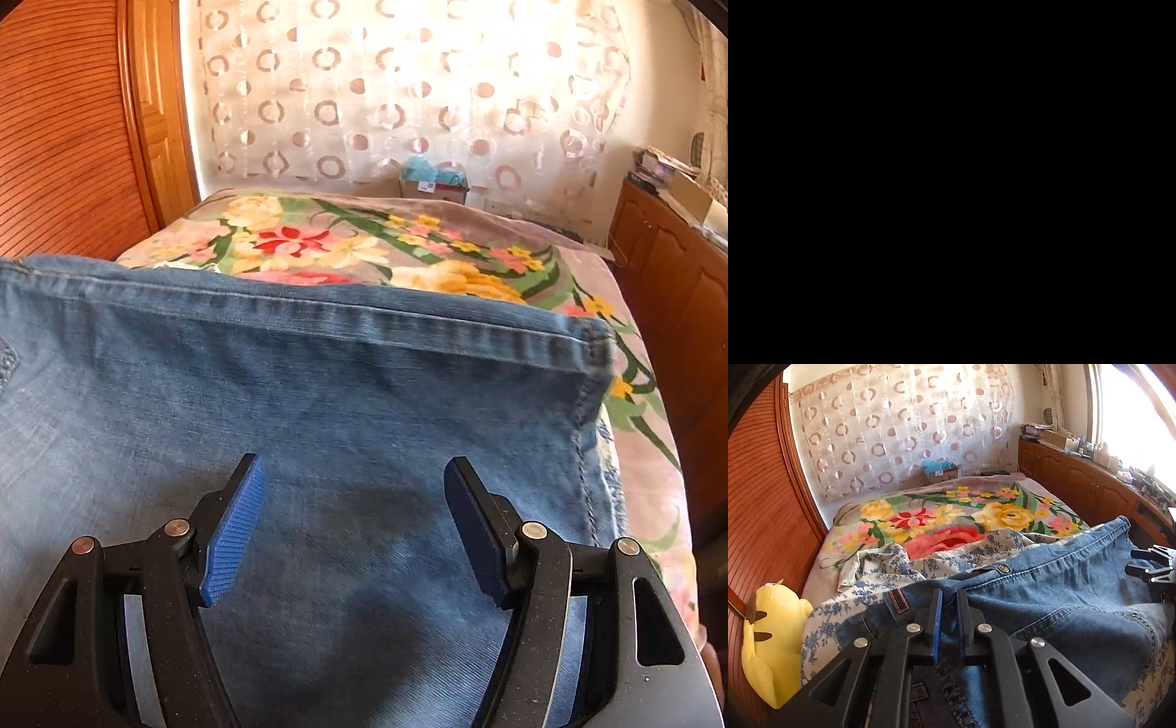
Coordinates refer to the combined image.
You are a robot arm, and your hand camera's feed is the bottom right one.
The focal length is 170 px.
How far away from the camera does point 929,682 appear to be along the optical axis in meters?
0.106

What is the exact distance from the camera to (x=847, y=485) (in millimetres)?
1502

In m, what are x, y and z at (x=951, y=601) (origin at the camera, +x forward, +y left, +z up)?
(0.130, -0.001, -0.040)

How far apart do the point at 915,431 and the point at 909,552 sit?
1.390 m

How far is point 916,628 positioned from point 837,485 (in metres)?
1.974

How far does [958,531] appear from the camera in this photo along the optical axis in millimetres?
753

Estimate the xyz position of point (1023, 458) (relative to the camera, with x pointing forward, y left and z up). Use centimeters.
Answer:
(173.3, -88.5, 110.9)

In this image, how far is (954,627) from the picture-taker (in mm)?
118

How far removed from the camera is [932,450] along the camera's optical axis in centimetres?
156.2

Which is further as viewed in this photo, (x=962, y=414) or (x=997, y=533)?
(x=962, y=414)

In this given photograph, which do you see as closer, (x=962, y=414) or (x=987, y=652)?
(x=987, y=652)

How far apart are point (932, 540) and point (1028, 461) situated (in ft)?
5.582

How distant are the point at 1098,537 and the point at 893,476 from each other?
1.800 m

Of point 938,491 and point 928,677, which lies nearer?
point 928,677

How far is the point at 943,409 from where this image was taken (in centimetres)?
128.1

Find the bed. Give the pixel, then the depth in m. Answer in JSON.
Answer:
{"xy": [952, 503], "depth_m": 0.943}

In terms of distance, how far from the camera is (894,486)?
5.526 feet

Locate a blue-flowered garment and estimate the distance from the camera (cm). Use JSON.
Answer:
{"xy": [885, 565], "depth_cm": 57.5}

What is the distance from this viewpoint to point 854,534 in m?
0.764
